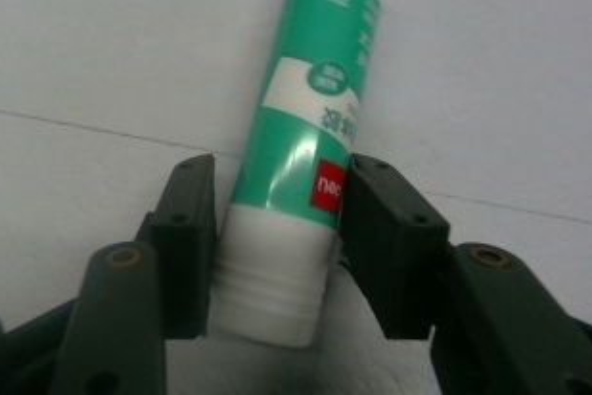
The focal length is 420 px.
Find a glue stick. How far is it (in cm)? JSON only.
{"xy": [273, 255], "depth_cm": 7.9}
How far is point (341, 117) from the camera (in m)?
0.090
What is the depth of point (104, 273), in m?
0.063
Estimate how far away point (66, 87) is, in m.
0.118
